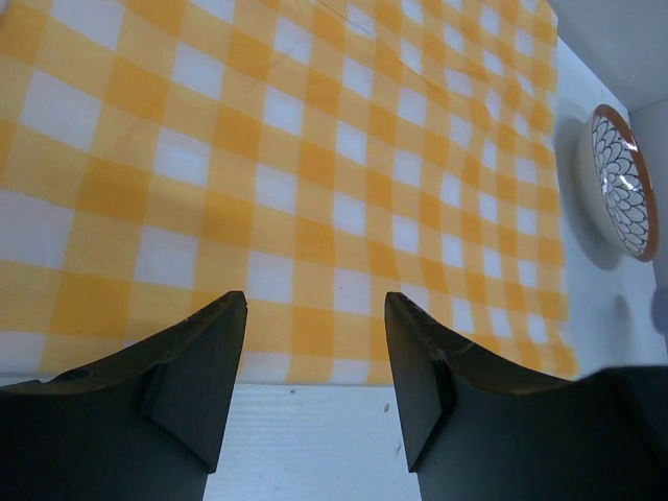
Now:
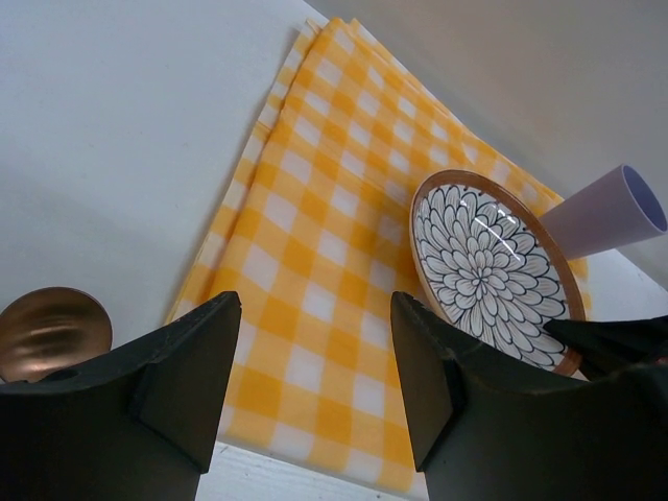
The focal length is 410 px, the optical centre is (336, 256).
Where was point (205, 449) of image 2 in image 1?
on the gripper
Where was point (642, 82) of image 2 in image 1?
out of view
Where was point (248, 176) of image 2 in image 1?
out of view
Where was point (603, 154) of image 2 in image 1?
out of view
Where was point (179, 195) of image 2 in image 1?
out of view
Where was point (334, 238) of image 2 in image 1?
[200, 57]
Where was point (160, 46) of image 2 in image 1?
out of view
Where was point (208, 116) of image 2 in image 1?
out of view
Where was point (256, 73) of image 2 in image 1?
out of view
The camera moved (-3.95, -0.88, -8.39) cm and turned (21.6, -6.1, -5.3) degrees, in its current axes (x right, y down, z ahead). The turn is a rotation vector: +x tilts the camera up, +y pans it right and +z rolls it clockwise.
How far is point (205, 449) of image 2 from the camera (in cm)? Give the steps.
Same point in image 1: it moves with the camera, so can't triangulate
Estimated depth ≈ 10.8 cm
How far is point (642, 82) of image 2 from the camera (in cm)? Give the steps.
Same point in image 1: out of view, so can't triangulate
Estimated depth ≈ 50.0 cm
